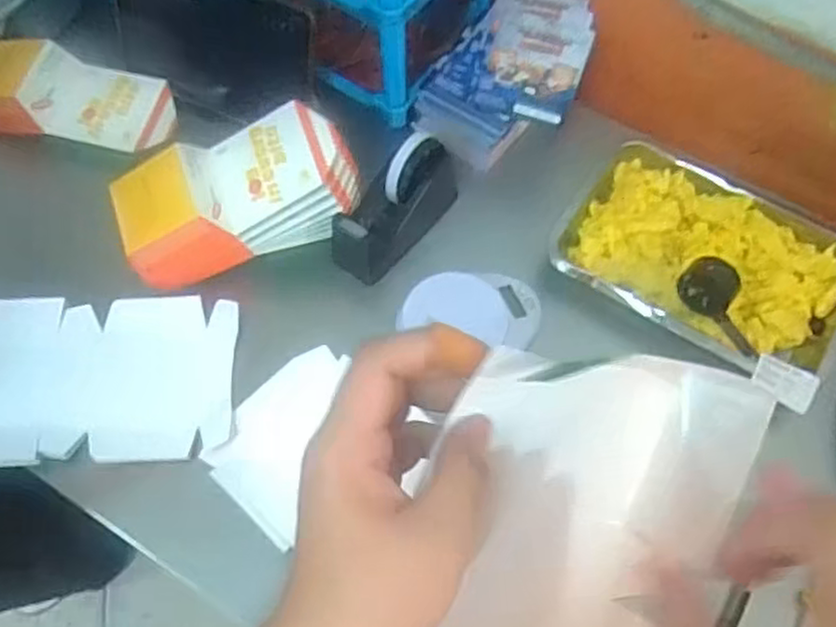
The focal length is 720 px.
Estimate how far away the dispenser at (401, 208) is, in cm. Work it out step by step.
Edges: (446, 148), (339, 267)
Physical size ≈ 16.9 cm
Size in the image = sqrt((446 - 339)^2 + (267 - 148)^2) = 160 px
Depth = focal length * physical size / size in the image = 720 * 16.9 / 160 = 76.0 cm
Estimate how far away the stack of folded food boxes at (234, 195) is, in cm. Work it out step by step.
Edges: (120, 239), (352, 153)
Physical size ≈ 25.5 cm
Size in the image = sqrt((352 - 120)^2 + (239 - 153)^2) = 247 px
Depth = focal length * physical size / size in the image = 720 * 25.5 / 247 = 74.3 cm
